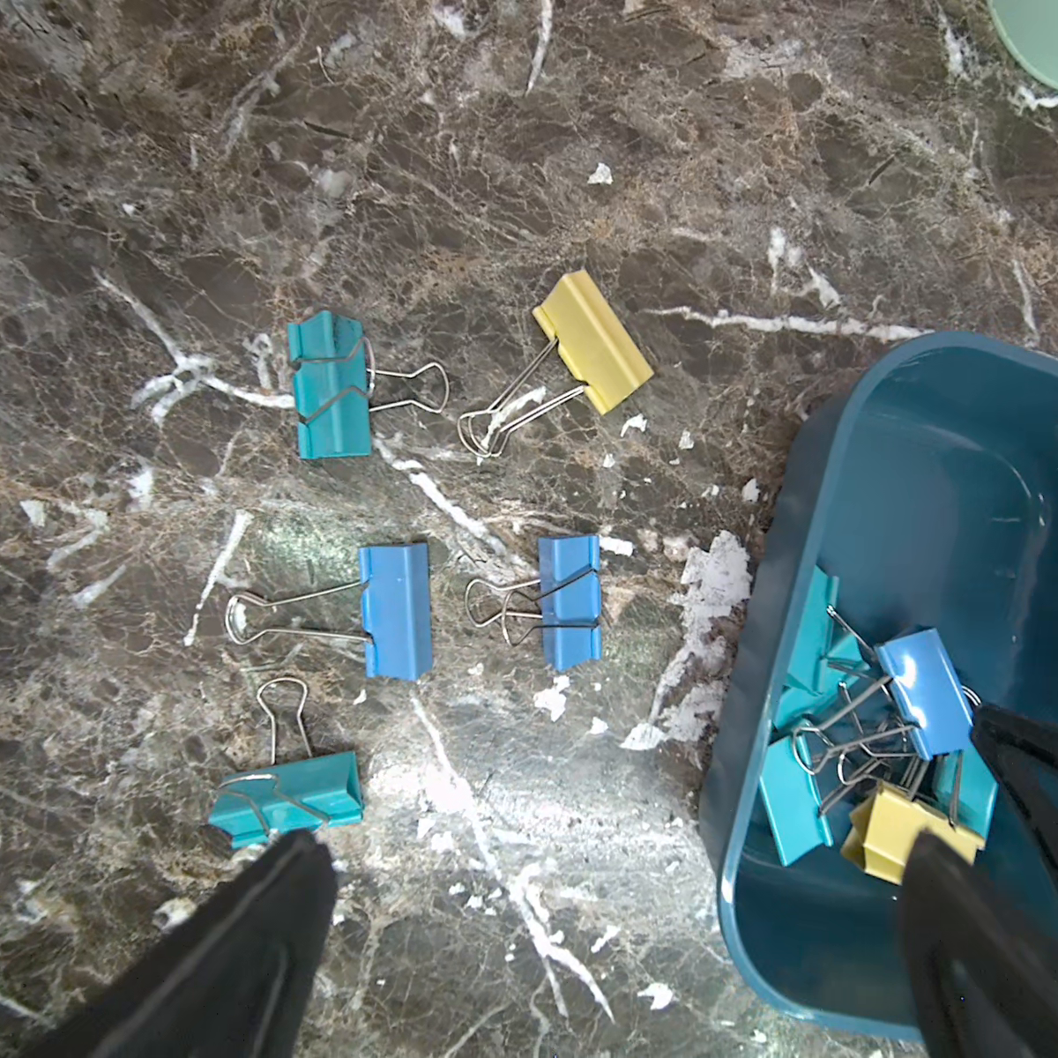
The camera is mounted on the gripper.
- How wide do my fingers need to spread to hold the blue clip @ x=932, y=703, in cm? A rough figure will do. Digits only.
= 3
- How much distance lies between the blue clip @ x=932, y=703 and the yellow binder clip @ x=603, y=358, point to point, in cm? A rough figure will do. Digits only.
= 20
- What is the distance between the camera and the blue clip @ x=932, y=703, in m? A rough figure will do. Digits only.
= 0.26
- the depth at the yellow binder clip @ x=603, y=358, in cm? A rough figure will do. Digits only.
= 24
